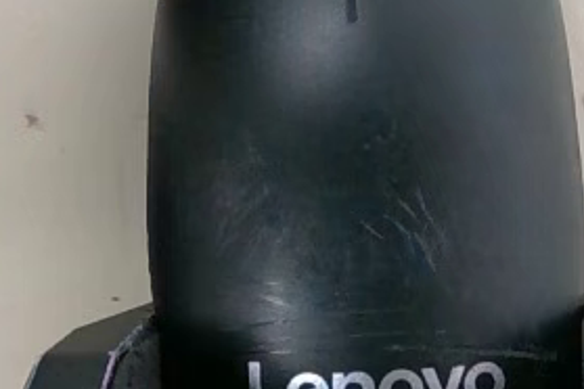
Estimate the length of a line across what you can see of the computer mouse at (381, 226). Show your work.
Real size ≈ 5.2 cm
Endpoints: (148, 243), (583, 212)
Size in the image = √((583 - 148)² + (243 - 212)²) = 436 px
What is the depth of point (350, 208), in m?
0.087
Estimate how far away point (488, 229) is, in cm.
8.7
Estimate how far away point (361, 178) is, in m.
0.088
